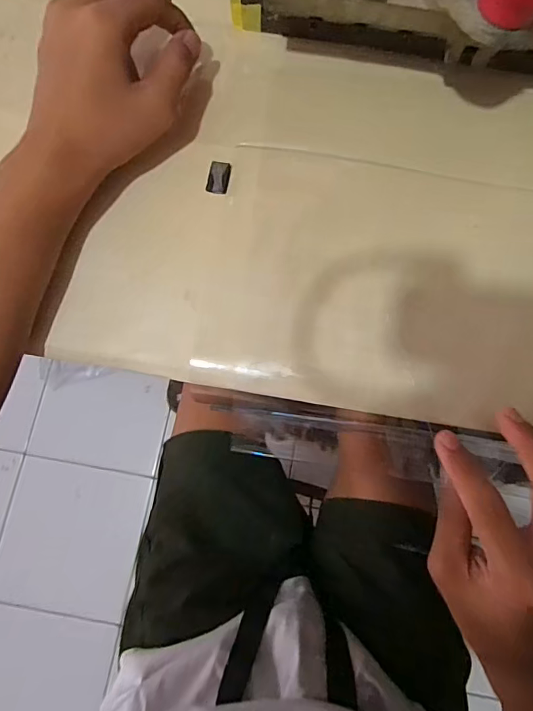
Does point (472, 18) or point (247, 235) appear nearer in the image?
point (472, 18)

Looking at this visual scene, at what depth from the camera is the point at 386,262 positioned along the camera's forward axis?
29.6 centimetres

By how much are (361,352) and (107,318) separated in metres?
0.16

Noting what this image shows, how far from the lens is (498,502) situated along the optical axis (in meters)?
0.24

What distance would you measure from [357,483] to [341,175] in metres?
0.36

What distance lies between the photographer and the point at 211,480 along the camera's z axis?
1.760 feet

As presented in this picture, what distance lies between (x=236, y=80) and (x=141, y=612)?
520 mm

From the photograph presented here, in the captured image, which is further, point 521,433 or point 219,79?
point 219,79

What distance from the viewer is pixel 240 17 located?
0.31 meters

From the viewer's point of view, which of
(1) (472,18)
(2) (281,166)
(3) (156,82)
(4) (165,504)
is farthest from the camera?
(4) (165,504)

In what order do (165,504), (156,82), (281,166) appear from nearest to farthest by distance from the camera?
1. (156,82)
2. (281,166)
3. (165,504)

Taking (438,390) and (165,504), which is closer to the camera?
(438,390)

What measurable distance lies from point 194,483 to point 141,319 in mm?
292

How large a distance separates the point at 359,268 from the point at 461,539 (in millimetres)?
174

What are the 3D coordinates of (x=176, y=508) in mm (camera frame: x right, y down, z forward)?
(-100, 170, 537)

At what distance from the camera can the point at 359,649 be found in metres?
0.44

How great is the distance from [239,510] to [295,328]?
318mm

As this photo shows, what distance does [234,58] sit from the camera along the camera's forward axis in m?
0.32

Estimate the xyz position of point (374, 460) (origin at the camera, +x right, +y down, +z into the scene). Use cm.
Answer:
(12.6, 11.9, 53.9)

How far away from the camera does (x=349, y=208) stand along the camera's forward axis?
0.31 metres

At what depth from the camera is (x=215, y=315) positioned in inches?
11.57

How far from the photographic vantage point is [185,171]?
0.30 metres

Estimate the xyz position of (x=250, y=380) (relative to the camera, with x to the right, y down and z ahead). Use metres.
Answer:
(-0.009, 0.014, 0.283)
